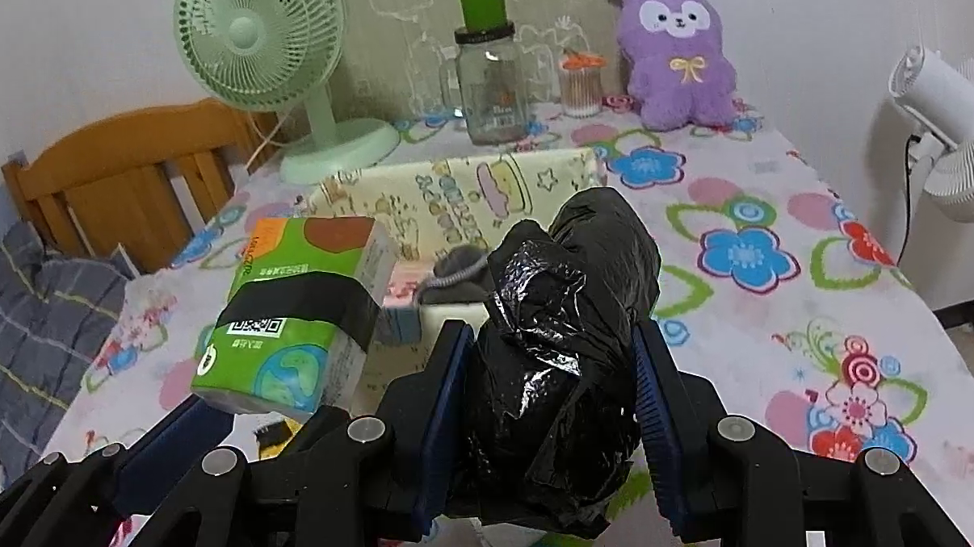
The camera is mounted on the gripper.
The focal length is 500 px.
Centered and lined up on top of the black plastic bag near x=551, y=430, would the purple plush rabbit extend past both ends of it?
Yes.

With scissors working down from the picture's top, which of the purple plush rabbit or the white fan do they reach first?
The purple plush rabbit.

In a right-to-left scan of the image, is the white fan met before or after the midpoint?
Before.

If someone pokes the right side of the purple plush rabbit from the camera's perspective, does it slide farther or closer with respect to the white fan?
Farther.

On a crowded shelf, which would be harder to squeeze into a gap, the purple plush rabbit or the black plastic bag near x=551, y=430?
The purple plush rabbit.

